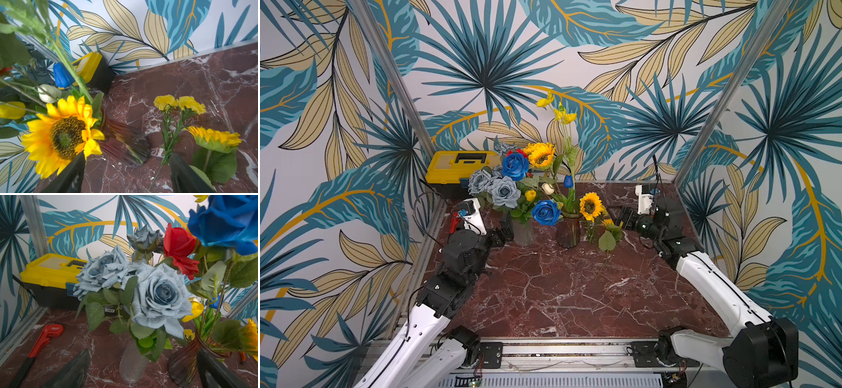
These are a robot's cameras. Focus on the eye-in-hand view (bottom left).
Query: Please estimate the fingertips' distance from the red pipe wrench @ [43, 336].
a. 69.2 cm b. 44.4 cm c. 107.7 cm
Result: b.
